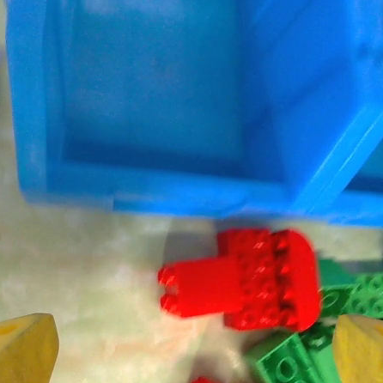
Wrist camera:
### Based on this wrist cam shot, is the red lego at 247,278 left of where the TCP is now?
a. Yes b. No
b

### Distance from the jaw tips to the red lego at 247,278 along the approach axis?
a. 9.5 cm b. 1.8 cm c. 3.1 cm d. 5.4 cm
a

